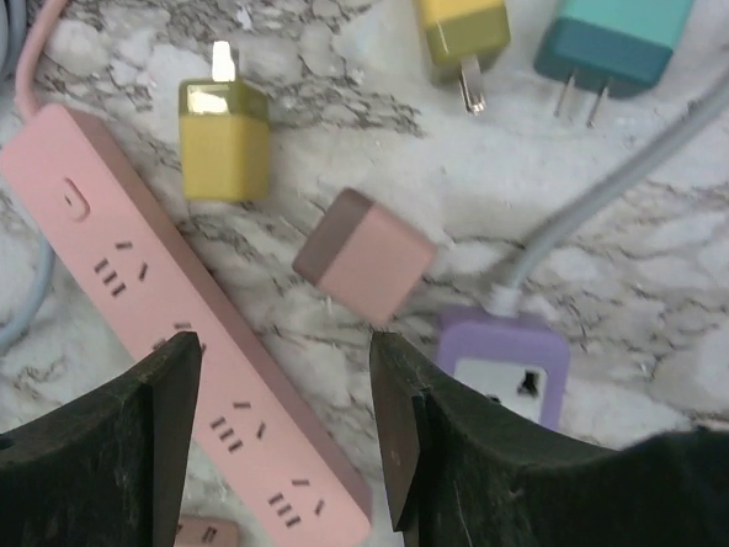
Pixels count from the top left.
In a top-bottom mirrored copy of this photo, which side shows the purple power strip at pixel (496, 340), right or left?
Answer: Right
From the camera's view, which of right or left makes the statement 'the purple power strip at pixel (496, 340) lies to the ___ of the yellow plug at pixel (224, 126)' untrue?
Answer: Left
